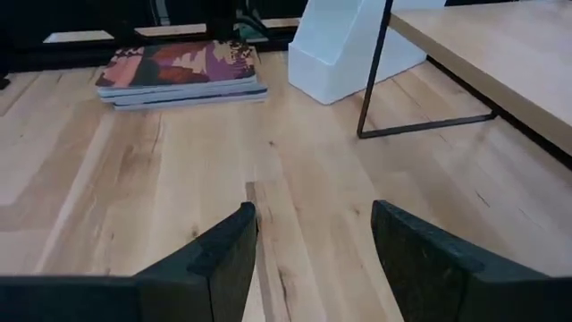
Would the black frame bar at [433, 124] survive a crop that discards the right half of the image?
no
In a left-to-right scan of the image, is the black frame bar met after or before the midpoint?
after
